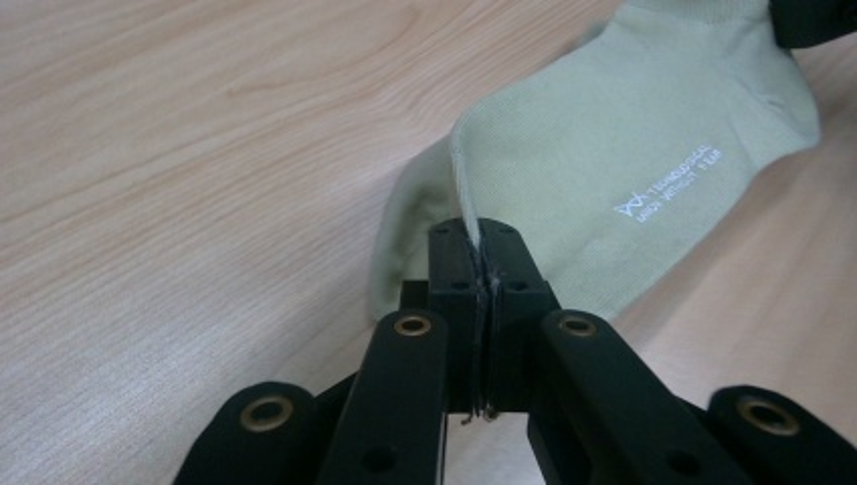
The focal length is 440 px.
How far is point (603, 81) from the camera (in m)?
0.170
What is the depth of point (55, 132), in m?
0.157
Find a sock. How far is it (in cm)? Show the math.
Position in the image: (609, 156)
Edge pixels: (510, 87), (667, 269)
Size in the image = √((667 - 510)² + (269 - 87)²) = 240 px
Physical size ≈ 8.1 cm
Distance from the camera = focal length × physical size / size in the image = 440 × 8.1 / 240 = 14.8 cm
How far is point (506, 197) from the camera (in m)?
0.139
